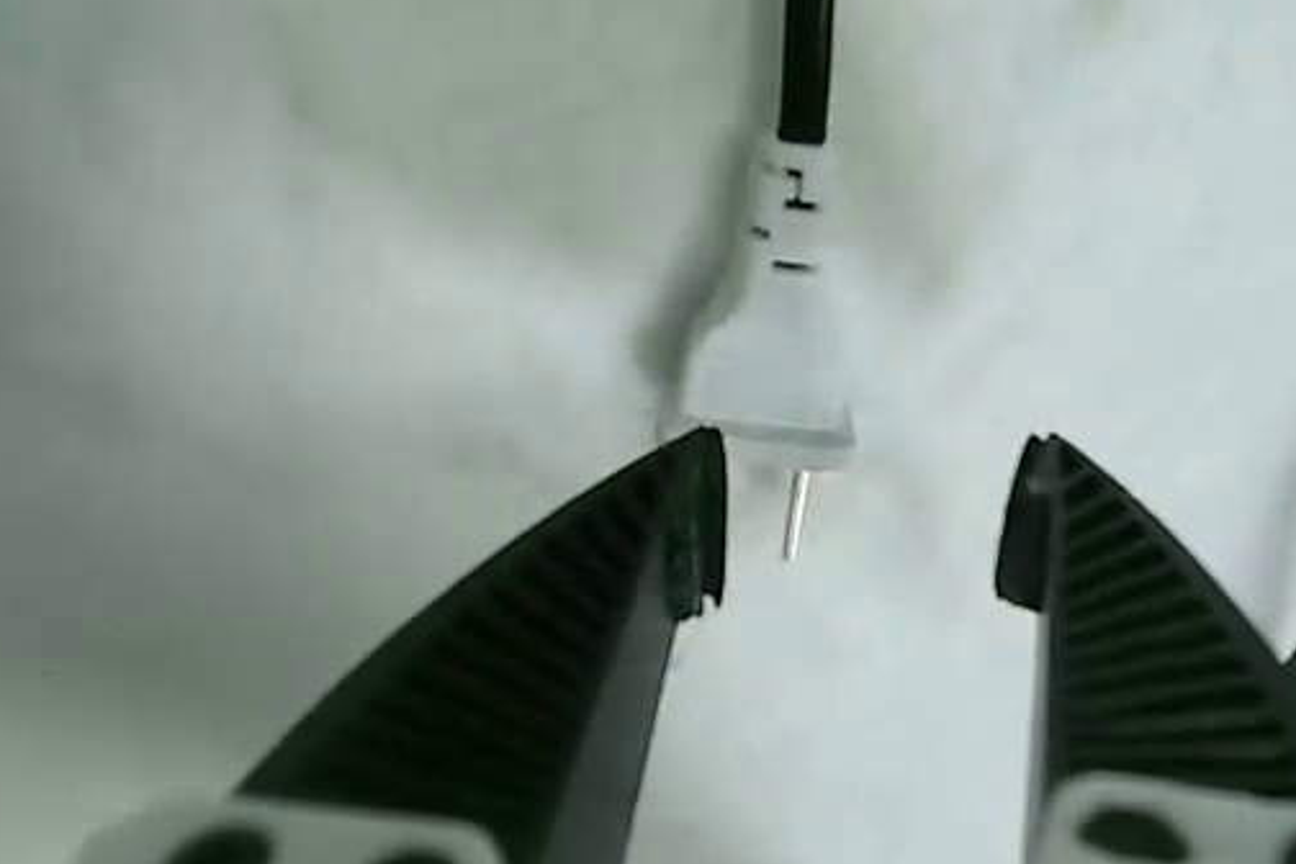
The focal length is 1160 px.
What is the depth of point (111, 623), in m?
0.16
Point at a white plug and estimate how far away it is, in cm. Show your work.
Position in the image: (767, 374)
Endpoints: (690, 356), (839, 343)
Size in pixels = √((839 - 690)² + (356 - 343)²) = 150 px
Real size ≈ 1.8 cm
Distance = focal length · real size / size in pixels = 1160 · 1.8 / 150 = 13.9 cm
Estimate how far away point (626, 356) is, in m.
0.14
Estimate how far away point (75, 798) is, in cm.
17.7
